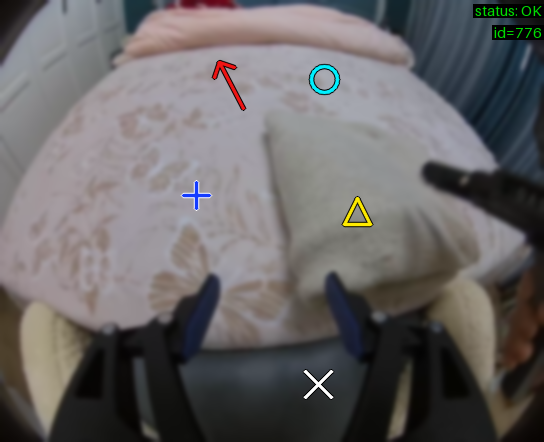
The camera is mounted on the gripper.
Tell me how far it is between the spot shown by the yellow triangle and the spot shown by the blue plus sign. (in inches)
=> 7.3 inches
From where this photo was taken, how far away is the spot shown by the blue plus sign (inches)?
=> 9.8 inches
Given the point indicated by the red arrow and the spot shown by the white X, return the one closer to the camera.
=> the spot shown by the white X
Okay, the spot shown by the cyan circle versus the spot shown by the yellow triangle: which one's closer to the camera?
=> the spot shown by the yellow triangle
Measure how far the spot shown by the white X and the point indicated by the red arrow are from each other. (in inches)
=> 32.5 inches
